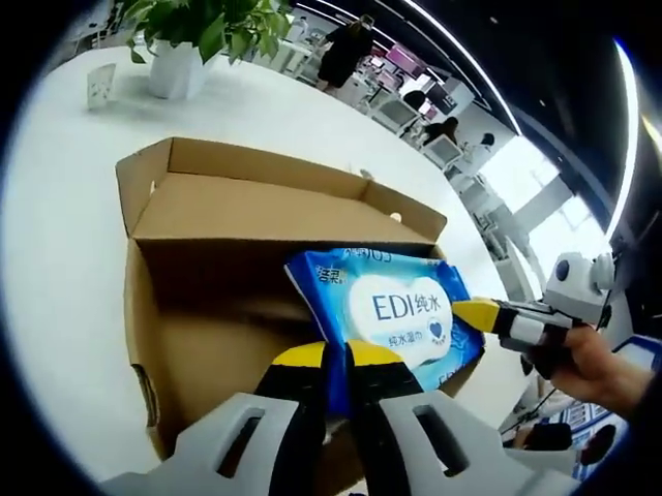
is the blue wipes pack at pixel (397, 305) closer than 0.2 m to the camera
Yes.

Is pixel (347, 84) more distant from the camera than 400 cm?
No.

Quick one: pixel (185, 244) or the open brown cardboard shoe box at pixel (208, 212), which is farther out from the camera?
The open brown cardboard shoe box at pixel (208, 212).

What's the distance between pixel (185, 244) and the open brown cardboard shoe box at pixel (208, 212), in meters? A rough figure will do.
0.04 m.

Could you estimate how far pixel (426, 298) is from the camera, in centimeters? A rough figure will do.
17 cm.

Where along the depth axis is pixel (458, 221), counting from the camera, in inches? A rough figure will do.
29 in.

